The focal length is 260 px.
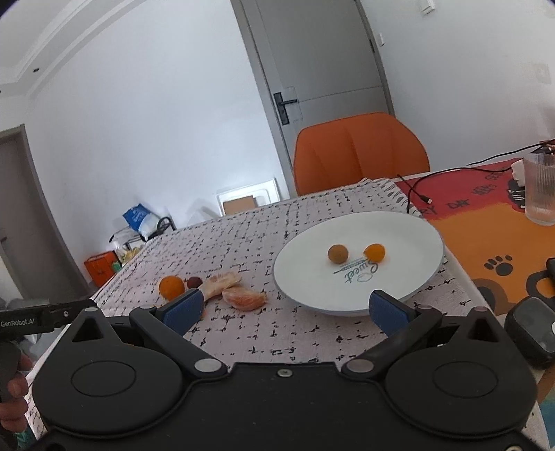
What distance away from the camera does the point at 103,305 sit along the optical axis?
40.8 centimetres

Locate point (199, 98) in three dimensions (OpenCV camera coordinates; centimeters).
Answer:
(-61.6, -94.7, 162.2)

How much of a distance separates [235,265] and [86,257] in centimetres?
280.3

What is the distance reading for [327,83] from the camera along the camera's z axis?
1547 mm

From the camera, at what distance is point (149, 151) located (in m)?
1.80

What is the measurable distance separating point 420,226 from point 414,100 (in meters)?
1.31

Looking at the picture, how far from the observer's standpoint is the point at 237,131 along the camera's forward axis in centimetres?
172.5

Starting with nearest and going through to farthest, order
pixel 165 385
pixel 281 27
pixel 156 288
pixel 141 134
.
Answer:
1. pixel 165 385
2. pixel 156 288
3. pixel 281 27
4. pixel 141 134

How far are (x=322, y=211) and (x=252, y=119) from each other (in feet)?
4.62

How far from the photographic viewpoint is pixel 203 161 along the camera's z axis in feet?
5.99

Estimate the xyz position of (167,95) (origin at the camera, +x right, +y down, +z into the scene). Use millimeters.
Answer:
(-886, -1005, 1610)

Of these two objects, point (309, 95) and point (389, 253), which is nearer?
point (389, 253)

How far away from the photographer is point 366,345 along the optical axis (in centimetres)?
21.5

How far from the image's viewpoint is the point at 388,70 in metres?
1.39

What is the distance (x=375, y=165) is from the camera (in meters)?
0.85

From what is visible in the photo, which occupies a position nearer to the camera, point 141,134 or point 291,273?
point 291,273

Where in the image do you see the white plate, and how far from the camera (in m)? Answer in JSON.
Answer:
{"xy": [312, 264], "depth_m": 0.345}

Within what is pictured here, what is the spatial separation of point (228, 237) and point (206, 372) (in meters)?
0.49
